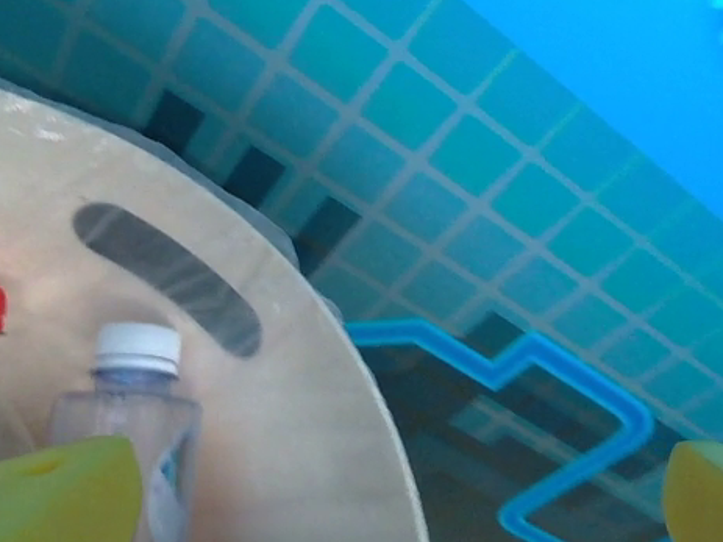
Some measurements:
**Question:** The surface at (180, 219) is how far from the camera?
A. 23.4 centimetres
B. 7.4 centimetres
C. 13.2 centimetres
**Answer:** A

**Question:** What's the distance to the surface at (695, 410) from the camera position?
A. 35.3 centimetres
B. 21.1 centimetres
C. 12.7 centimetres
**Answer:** A

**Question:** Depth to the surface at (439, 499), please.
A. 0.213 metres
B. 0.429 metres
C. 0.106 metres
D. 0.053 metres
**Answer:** B

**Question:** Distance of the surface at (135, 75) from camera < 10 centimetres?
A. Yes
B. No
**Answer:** B

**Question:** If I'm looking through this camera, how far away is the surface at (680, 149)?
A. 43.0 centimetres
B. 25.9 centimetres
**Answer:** B

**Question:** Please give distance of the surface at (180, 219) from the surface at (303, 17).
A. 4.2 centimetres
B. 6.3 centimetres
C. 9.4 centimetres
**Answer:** C

